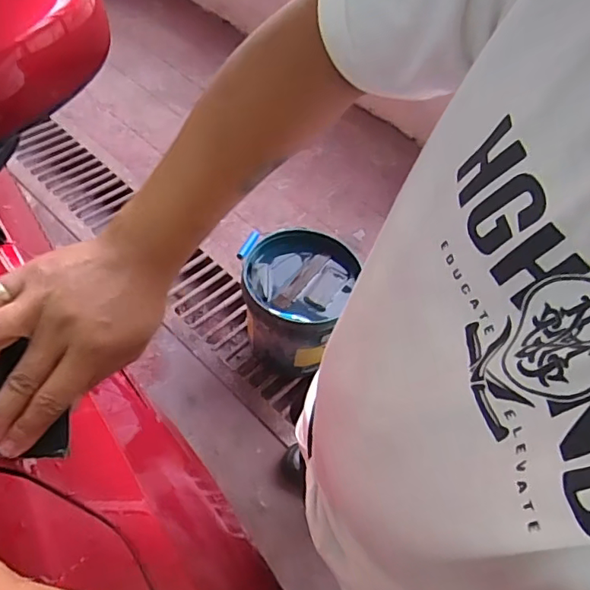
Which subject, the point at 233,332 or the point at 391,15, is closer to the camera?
the point at 391,15

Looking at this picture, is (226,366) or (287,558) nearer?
(287,558)

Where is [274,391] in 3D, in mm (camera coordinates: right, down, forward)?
(-58, 277, 1500)

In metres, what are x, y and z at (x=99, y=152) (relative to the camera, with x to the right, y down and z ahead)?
(-0.769, -0.562, 2.069)

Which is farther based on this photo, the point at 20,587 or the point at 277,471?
the point at 277,471

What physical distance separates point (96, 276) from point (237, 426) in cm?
111.3

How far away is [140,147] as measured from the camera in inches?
82.66

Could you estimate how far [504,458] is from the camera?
0.26m

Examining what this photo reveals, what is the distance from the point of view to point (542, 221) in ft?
0.79

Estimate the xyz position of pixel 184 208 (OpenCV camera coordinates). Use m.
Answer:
(-0.086, -0.067, 0.409)

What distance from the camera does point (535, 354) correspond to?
0.24 m

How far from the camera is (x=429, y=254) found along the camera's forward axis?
323mm

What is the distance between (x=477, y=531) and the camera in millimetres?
259

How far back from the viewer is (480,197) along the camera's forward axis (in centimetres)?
27.8

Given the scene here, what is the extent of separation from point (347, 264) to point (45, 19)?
990 mm

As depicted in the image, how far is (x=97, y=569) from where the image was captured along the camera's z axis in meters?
0.36

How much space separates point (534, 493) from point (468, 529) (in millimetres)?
50

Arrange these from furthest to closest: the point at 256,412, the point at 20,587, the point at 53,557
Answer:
1. the point at 256,412
2. the point at 53,557
3. the point at 20,587

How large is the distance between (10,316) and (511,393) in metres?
0.31

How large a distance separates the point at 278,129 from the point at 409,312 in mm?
181

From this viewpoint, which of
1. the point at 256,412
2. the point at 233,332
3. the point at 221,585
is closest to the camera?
the point at 221,585

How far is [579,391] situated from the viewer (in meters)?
0.22

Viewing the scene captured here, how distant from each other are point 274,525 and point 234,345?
0.54 m
